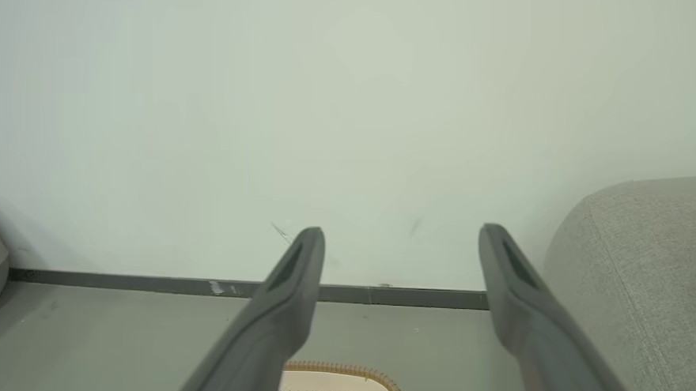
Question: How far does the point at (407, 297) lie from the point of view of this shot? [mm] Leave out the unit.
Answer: 736

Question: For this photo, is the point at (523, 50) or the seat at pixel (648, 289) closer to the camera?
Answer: seat at pixel (648, 289)

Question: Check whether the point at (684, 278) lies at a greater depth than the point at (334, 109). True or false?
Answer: false

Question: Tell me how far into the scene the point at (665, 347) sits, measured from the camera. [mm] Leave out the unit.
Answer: 238

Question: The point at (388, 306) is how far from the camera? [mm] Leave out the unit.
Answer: 816

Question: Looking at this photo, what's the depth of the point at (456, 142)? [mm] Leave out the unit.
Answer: 574

